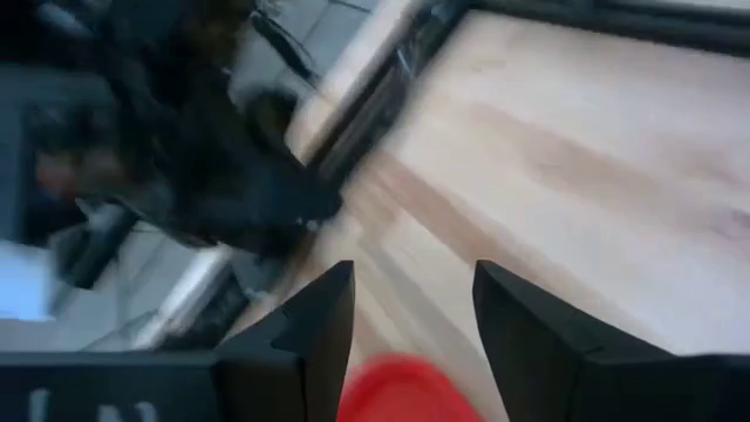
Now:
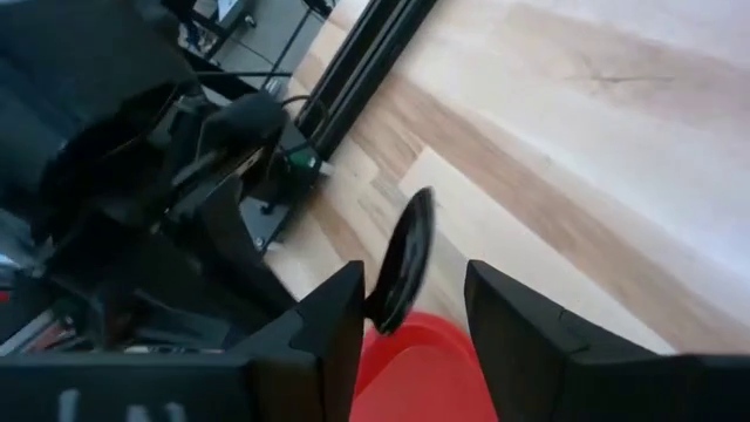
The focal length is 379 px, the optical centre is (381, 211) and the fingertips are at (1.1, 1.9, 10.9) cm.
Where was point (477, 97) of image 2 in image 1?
[448, 175]
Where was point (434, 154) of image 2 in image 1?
[411, 219]
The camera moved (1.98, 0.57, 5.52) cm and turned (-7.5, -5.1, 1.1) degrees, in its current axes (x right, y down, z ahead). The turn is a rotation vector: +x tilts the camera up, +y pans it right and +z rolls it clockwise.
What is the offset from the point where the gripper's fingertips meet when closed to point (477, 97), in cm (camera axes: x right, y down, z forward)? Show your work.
Same point in image 1: (448, 175)
Lens distortion: small
With the camera's turn undone = (448, 175) rotated by (7.5, 5.1, -1.1) degrees = (484, 121)
Disparity in y = 121 − 97 = 24 px
Pixels from centre = 121 − 211 = -90 px
Depth = (focal length × move down − pixels from centre × move ahead) / disparity = (379 × 0.57 − (-90) × 5.52) / 24 = (216.03 − (-496.8)) / 24 = 712.83 / 24 = 29.7 cm
Right of the camera = (x − centre x) × depth / focal length = (477 − 381) × 29.7 / 379 = 7.5 cm
Down from the camera = (y − centre y) × depth / focal length = (97 − 211) × 29.7 / 379 = -8.9 cm
From the fingertips = (right, down, depth) − fingertips = (7.5, -8.9, 29.7) − (1.1, 1.9, 10.9) = (6.4, -10.8, 18.8) cm
Between the fingers? no
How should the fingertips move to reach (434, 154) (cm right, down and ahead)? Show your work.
Same point in image 1: (411, 219)
Lens distortion: small
With the camera's turn undone = (411, 219) rotated by (7.5, 5.1, -1.1) degrees = (445, 168)
Disparity in y = 168 − 154 = 14 px
Pixels from centre = 168 − 211 = -43 px
Depth = (focal length × move down − pixels from centre × move ahead) / disparity = (379 × 0.57 − (-43) × 5.52) / 14 = (216.03 − (-237.36)) / 14 = 453.39 / 14 = 32.4 cm
Right of the camera = (x − centre x) × depth / focal length = (434 − 381) × 32.4 / 379 = 4.5 cm
Down from the camera = (y − centre y) × depth / focal length = (154 − 211) × 32.4 / 379 = -4.9 cm
From the fingertips = (right, down, depth) − fingertips = (4.5, -4.9, 32.4) − (1.1, 1.9, 10.9) = (3.4, -6.8, 21.5) cm
Between the fingers? no
